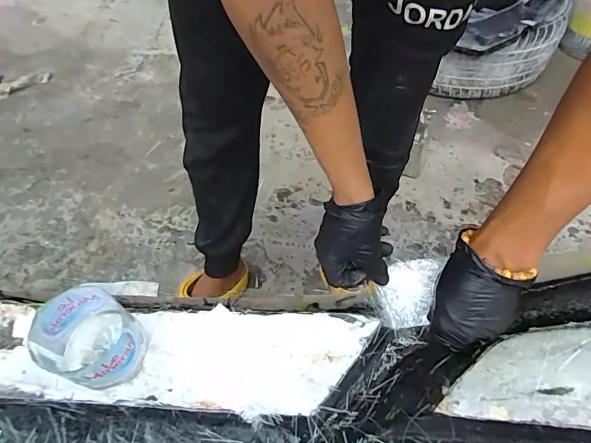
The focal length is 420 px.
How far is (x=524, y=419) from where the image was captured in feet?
1.197

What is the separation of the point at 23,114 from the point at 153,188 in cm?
57.9

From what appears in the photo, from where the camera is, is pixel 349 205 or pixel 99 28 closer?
pixel 349 205

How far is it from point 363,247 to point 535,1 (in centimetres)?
108.1

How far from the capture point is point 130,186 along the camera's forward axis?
1.094 meters

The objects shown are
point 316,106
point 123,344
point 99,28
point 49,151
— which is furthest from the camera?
point 99,28

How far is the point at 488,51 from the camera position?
1131mm

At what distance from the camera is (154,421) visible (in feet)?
1.642

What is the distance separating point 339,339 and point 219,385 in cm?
14.4

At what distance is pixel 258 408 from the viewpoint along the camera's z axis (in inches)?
17.56

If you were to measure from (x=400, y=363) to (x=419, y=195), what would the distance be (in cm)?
63.3

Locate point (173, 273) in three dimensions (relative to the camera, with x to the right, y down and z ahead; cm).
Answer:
(-27.0, 11.5, 92.5)

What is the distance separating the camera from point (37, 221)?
1025 millimetres

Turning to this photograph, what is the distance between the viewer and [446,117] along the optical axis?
1.251 meters

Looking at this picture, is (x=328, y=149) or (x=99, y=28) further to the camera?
(x=99, y=28)

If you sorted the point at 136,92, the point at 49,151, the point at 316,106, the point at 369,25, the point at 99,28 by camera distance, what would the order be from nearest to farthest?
the point at 316,106
the point at 369,25
the point at 49,151
the point at 136,92
the point at 99,28

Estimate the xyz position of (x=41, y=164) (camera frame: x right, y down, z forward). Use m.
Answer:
(-0.702, -0.157, 1.153)

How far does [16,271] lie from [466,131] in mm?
1217

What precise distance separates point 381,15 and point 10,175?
1084 mm

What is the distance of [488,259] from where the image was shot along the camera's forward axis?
1.269 ft

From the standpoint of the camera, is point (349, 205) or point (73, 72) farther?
point (73, 72)

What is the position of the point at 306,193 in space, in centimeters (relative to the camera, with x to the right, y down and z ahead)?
(2.9, -7.2, 107.7)

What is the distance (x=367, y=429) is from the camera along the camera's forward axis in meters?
0.476
